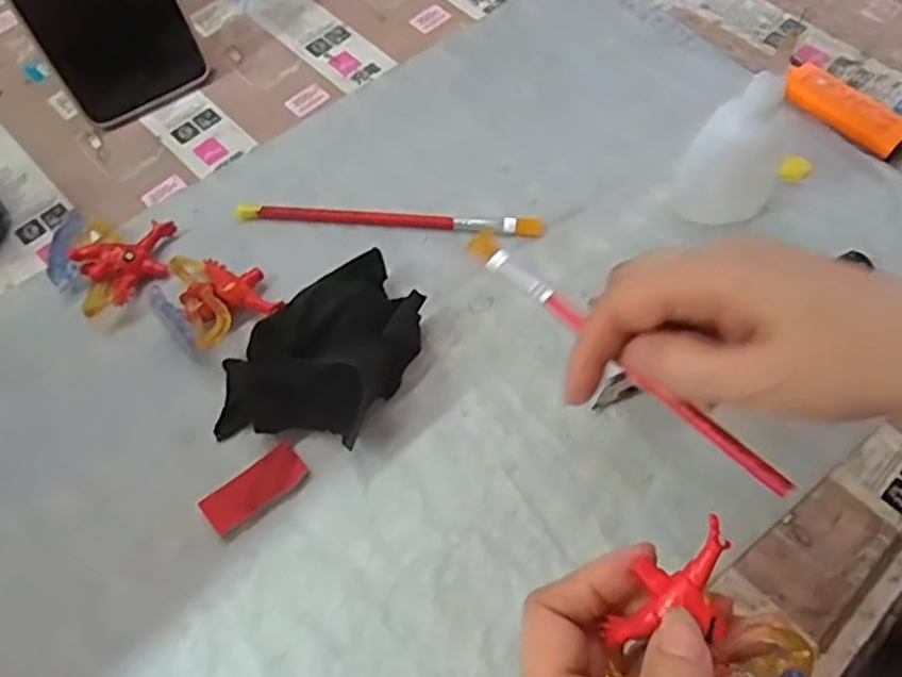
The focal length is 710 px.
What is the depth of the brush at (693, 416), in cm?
26.7
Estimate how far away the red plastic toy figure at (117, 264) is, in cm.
34.7
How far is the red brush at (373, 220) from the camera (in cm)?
36.2
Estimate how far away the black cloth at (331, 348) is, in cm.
31.2
